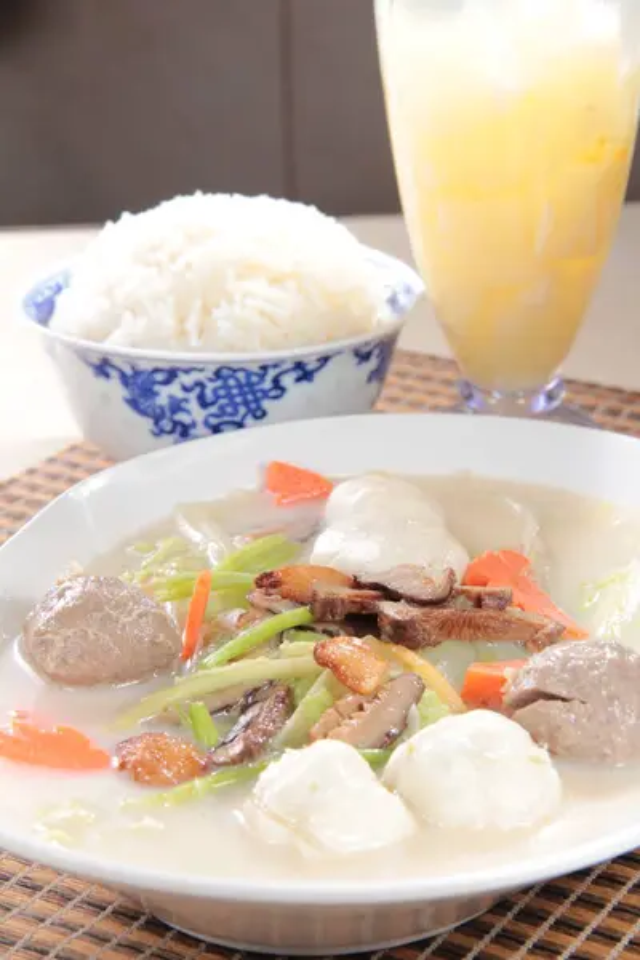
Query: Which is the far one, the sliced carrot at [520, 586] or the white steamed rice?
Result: white steamed rice
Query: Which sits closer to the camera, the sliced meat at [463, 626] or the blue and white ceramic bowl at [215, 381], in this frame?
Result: sliced meat
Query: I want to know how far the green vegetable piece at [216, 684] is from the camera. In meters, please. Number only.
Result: 0.466
